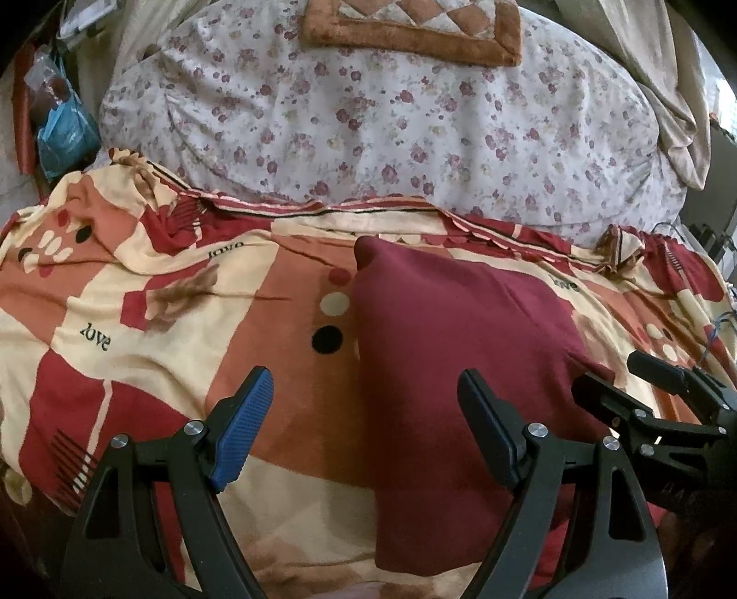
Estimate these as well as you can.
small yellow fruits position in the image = Not in this picture.
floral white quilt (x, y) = (x=392, y=120)
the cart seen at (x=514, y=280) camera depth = Not in this picture.
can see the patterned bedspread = Y.
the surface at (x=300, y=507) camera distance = 15 cm.
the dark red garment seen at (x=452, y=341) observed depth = 18 cm.
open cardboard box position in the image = Not found.
